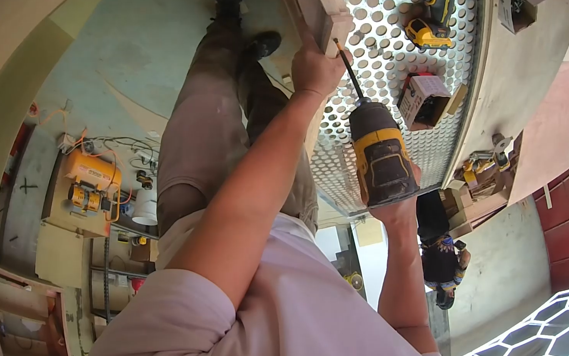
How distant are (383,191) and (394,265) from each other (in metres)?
0.167

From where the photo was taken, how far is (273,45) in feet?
2.971

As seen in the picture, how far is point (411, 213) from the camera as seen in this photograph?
0.289 meters

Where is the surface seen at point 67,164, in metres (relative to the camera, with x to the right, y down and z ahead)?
(-1.584, -0.047, 1.177)

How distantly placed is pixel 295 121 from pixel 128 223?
2.818 metres

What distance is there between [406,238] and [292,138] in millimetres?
219

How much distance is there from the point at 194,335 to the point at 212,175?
0.949 ft

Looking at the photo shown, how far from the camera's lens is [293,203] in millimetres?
492

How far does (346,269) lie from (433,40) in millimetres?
4669

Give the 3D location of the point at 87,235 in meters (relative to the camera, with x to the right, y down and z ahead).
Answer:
(-2.127, 0.694, 1.859)

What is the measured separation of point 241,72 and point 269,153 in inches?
23.96

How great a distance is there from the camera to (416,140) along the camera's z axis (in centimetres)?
75.0

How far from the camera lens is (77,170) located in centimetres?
121.6

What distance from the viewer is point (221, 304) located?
0.549 ft

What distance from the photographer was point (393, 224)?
292 mm

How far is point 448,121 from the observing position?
2.149ft

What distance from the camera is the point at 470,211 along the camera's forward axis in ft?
4.929

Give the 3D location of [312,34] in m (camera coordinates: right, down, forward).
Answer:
(0.049, -0.247, 0.354)
